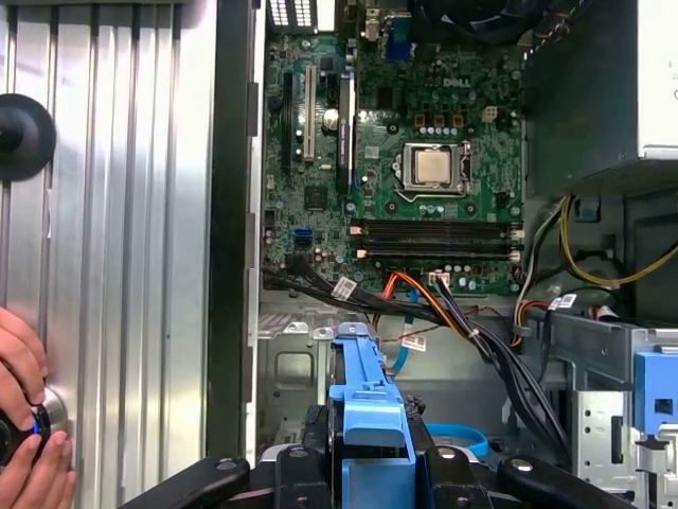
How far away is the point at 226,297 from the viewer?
233mm

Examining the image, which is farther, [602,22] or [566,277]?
[566,277]

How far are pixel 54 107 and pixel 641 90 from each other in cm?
49.3

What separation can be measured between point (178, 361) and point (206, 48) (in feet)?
1.012

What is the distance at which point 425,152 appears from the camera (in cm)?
39.2

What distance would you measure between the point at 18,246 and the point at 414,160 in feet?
1.287

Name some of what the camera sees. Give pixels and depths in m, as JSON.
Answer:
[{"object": "bay floor", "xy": [291, 366], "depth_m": 0.403}]

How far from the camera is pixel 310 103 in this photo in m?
0.389

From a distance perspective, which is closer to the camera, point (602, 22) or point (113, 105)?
point (602, 22)

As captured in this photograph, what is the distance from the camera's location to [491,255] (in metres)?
0.389

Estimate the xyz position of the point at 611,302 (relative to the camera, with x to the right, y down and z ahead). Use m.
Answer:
(0.261, 0.040, 0.396)

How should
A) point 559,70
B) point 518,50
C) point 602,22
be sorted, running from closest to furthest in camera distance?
point 602,22
point 559,70
point 518,50

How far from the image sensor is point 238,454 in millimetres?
234

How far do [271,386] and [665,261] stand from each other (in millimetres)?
363

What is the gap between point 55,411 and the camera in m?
0.399

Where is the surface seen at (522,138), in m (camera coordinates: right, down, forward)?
(0.181, -0.119, 0.407)

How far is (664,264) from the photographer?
352 mm

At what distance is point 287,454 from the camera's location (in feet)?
0.366
